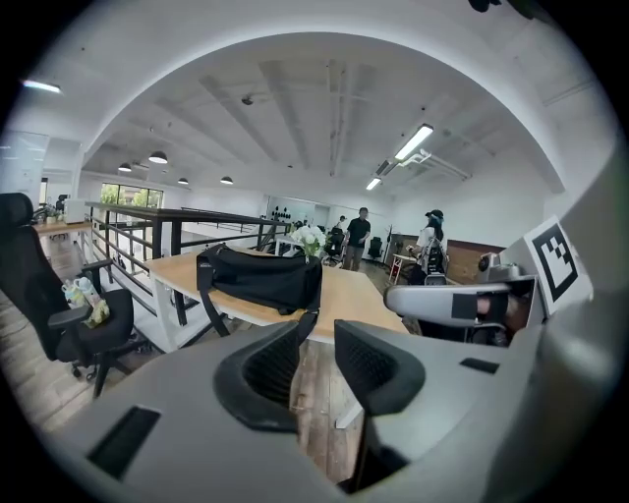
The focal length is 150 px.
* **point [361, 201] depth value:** 5.562 m
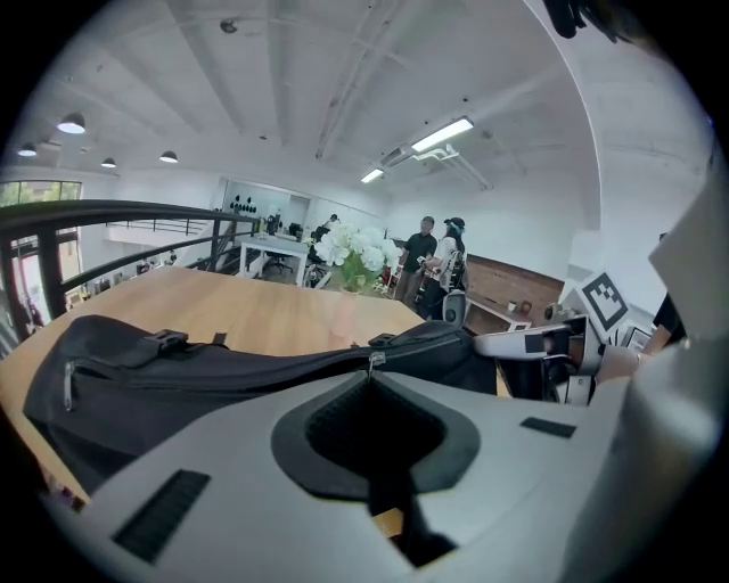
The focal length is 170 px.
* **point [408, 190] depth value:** 4.674 m
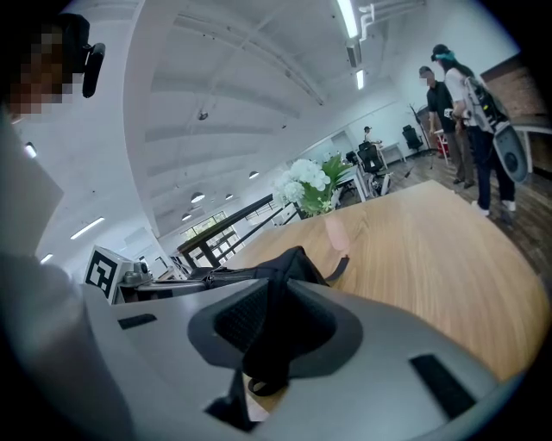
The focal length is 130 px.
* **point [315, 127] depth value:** 4.558 m
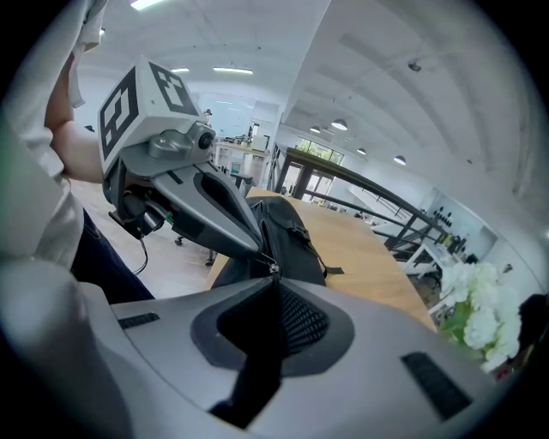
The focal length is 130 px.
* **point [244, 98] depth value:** 3.378 m
